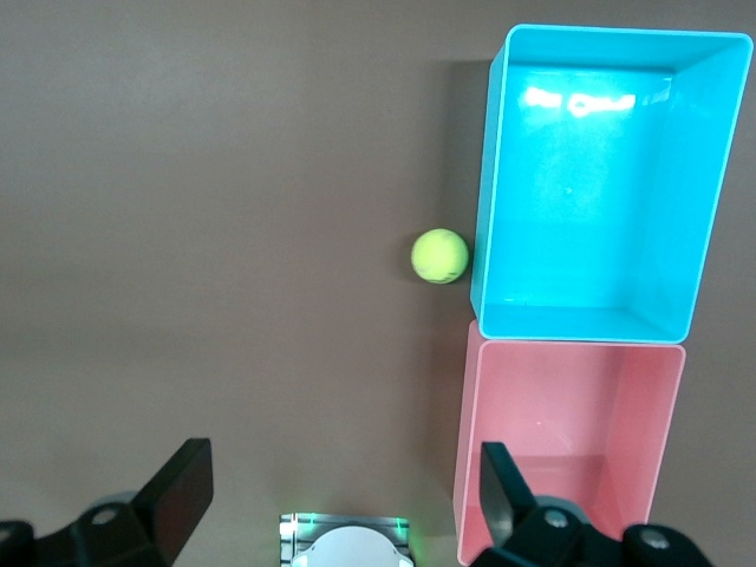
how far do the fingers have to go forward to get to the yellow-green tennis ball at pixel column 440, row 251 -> Roughly 0.378 metres.
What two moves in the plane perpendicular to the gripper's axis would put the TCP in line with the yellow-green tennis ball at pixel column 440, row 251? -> 0.083 metres right, 0.056 metres up.
